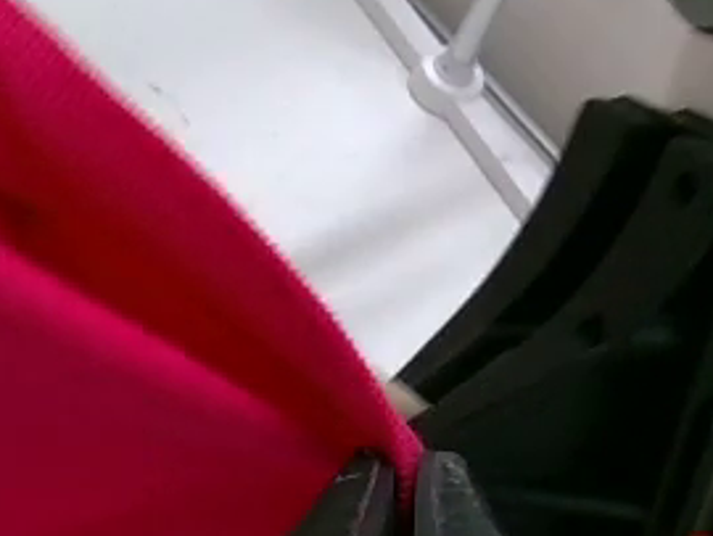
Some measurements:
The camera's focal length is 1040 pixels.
- What's the range from the camera to pixel <114, 502>?
- 0.159 metres
- Could you estimate how far pixel <194, 252> is from the camera?
- 0.146 metres
- So how far is pixel <326, 534> from pixel <194, 252>?
- 0.054 metres
- From where this photo was taken, how far away is pixel <326, 534>?
- 0.105 metres
- Report the depth value at pixel <534, 473>.
- 0.214 metres
- Along the viewing direction, how far away is pixel <273, 312>?
- 0.144 metres
- From the viewpoint of this shot, is pixel <88, 426> under 0.08 metres away?
- no
- Can you measure pixel <534, 473> to pixel <114, 502>?
- 0.093 metres
